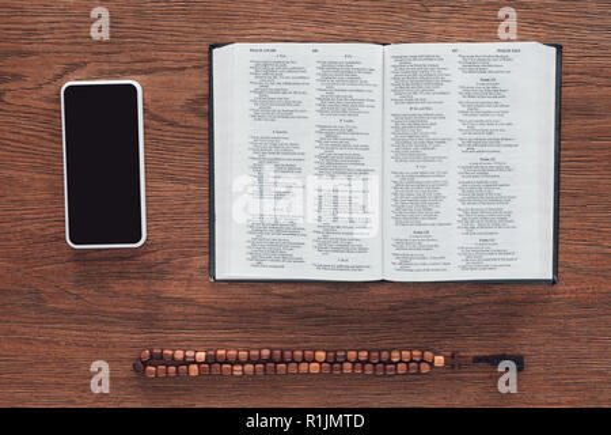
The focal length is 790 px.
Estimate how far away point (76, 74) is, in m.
0.69
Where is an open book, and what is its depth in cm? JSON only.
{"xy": [384, 162], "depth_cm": 68.5}
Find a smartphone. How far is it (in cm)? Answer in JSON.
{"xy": [103, 163], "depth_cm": 68.4}
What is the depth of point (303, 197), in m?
0.69
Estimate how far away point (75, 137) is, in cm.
68.4
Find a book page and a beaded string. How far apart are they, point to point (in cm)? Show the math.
Book page: at (470, 162), depth: about 68.2 cm
Beaded string: at (285, 363), depth: about 70.2 cm
Gap in the image plane: about 23.8 cm
Depth gap = 70.2 - 68.2 = 2.0 cm
Straight-line distance = sqrt(gap in the image plane^2 + depth gap^2) = sqrt(23.8^2 + 2.0^2) = 23.9 cm
